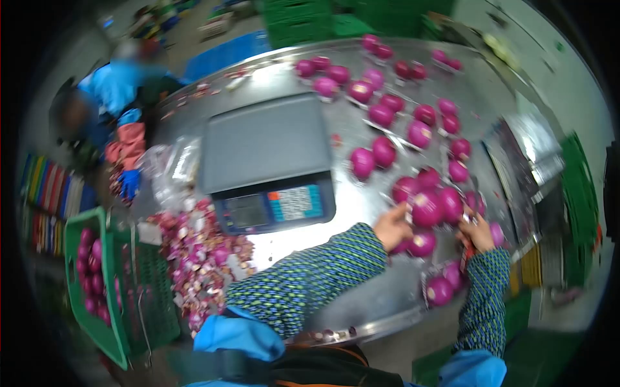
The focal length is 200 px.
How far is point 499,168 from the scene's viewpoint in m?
0.50

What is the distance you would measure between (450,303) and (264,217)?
0.53 meters

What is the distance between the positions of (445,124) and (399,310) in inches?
24.02

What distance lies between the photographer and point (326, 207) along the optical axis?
0.48 metres

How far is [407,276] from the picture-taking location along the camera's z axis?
43.6 centimetres

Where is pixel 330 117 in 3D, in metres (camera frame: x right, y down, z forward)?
(0.044, -0.250, 0.632)

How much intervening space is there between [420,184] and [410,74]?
479 millimetres

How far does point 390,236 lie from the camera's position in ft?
1.02

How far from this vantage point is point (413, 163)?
539 mm

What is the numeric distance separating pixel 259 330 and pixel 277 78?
2.681 ft

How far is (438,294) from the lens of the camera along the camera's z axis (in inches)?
14.46

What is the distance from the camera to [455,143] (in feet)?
1.65

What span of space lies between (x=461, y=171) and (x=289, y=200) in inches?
20.00

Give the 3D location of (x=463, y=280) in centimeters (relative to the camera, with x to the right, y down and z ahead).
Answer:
(36.8, 22.5, 36.3)

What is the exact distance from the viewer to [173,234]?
0.50m

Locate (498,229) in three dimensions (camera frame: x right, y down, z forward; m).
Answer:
(0.559, 0.119, 0.411)

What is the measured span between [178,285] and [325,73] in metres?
0.88

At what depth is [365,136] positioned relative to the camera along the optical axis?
600 mm
